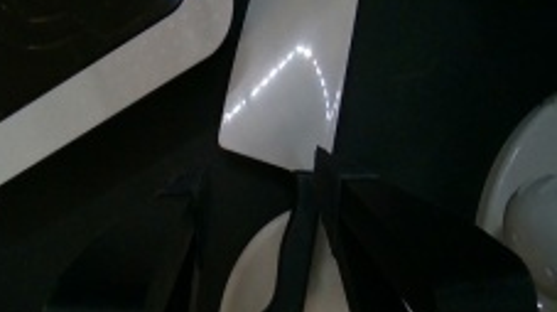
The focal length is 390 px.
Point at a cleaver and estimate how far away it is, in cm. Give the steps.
Pixel: (283, 99)
Opposite edges: (227, 104), (335, 124)
Span in the image = √((335 - 227)² + (124 - 104)²) = 110 px
Actual span ≈ 5.1 cm
Distance = focal length · actual span / span in the image = 390 · 5.1 / 110 = 18.1 cm
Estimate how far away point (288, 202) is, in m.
0.180
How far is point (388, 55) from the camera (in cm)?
18.0
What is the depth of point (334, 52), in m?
0.182
